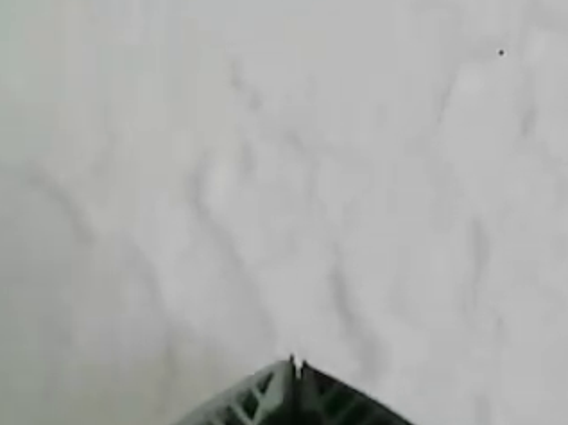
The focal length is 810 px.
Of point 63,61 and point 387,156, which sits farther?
point 63,61

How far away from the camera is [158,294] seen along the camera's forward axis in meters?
0.187

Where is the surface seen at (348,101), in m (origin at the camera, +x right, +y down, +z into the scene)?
(0.015, -0.026, 0.190)

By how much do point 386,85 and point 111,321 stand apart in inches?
3.29

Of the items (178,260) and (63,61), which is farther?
(63,61)

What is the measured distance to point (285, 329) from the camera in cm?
17.4

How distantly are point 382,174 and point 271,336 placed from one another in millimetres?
43

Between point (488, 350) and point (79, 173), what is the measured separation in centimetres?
11.0

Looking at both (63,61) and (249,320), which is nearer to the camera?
(249,320)

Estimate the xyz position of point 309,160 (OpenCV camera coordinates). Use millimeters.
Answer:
(6, -12, 188)

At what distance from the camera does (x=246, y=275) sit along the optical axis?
182 mm

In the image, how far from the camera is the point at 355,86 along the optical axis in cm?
19.1

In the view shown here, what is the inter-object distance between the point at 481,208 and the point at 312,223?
0.037m

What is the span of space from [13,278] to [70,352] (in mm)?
26

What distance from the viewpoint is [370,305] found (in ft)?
0.559

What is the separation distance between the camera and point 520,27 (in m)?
0.184

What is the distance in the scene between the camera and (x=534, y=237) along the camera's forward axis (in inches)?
6.49

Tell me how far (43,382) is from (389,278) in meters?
0.082

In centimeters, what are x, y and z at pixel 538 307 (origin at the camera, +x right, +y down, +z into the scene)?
(5.1, 1.9, 15.9)

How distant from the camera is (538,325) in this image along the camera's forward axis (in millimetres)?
158

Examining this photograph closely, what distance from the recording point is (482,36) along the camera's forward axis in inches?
7.32
